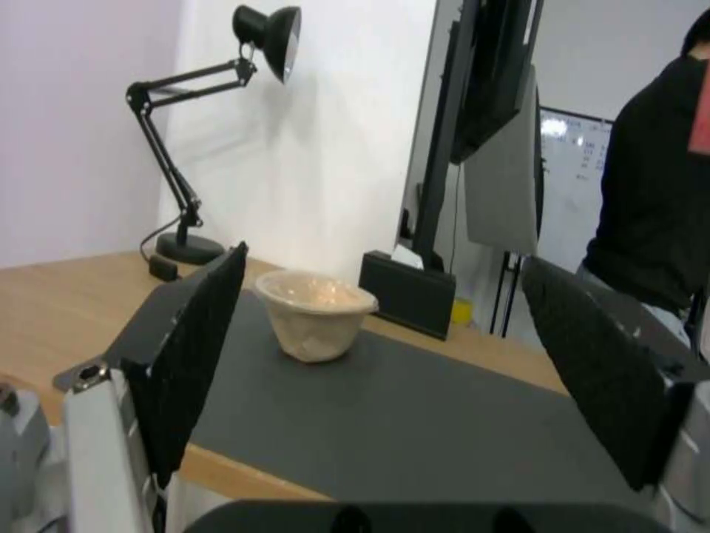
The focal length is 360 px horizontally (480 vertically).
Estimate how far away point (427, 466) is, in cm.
35.8
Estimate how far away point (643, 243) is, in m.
1.165
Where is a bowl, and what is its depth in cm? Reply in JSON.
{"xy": [314, 314], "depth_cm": 44.3}
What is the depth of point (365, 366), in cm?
52.6
